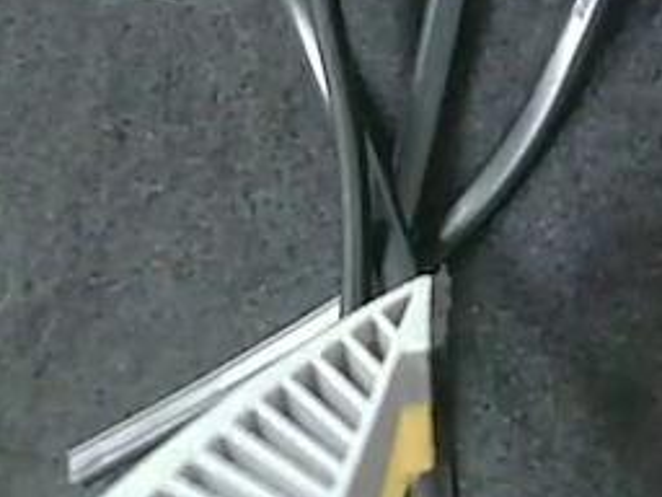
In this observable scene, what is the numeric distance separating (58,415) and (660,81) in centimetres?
9.7

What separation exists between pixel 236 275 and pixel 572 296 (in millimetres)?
47

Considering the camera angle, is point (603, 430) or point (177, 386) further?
point (177, 386)

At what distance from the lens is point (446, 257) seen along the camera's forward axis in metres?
0.151

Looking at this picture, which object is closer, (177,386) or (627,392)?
(627,392)

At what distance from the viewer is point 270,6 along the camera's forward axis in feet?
0.538

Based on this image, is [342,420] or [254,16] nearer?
[342,420]

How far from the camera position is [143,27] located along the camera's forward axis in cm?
17.3

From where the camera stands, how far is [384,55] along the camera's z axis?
0.512 feet

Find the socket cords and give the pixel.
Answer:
[443, 29]

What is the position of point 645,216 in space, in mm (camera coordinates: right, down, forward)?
(38, -4, 141)

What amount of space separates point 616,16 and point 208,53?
0.193 ft

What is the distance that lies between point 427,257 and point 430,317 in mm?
29

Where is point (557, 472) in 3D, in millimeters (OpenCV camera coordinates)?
(28, 27, 146)

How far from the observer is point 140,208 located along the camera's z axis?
0.172 metres

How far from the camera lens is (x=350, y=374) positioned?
11.7cm

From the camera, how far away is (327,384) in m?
0.112

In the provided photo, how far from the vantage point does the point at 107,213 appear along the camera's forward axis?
175 millimetres
